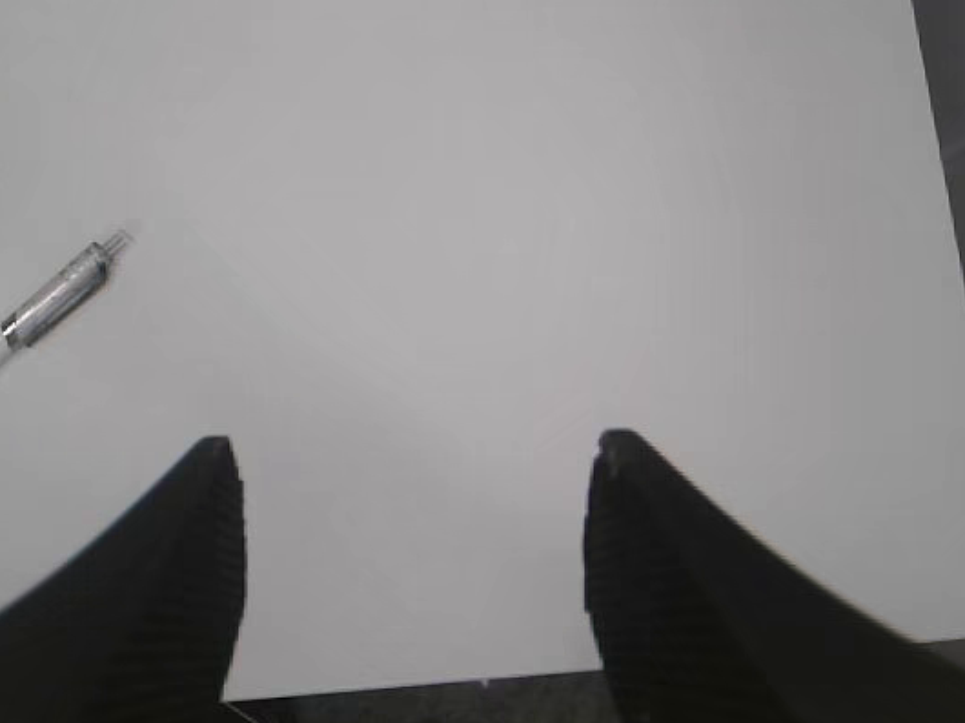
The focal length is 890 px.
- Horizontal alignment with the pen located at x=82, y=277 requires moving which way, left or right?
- Left.
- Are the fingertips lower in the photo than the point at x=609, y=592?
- No.
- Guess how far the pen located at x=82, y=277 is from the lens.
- Around 37.3 cm.
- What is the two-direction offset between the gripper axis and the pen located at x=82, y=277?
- Left: 13.2 cm, then down: 8.4 cm.
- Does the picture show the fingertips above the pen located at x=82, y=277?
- No.
